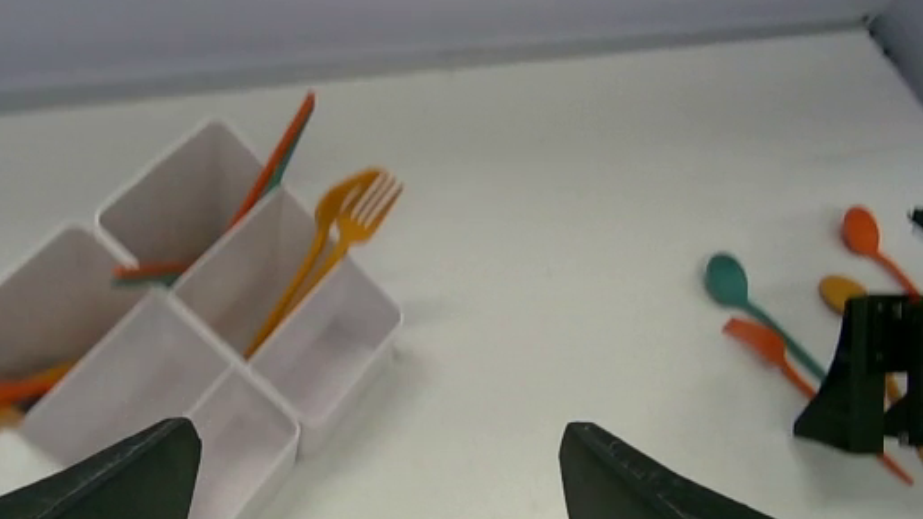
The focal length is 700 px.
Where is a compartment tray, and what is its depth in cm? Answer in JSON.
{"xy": [340, 344], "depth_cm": 47.9}
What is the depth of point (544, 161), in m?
0.586
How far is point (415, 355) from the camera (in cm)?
49.2
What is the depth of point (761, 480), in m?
0.495
